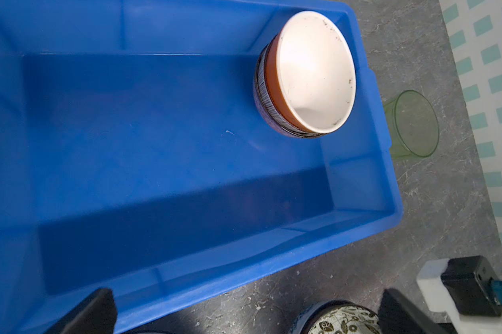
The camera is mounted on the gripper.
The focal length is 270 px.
**Question:** Which answer, left or right, is the mistaken side of the gripper where the green cup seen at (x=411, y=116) sits in the camera view?
**Answer:** left

**Question:** Would a gripper entering from the left border of the photo reach the green cup sooner than one entering from the right border?
**Answer:** no

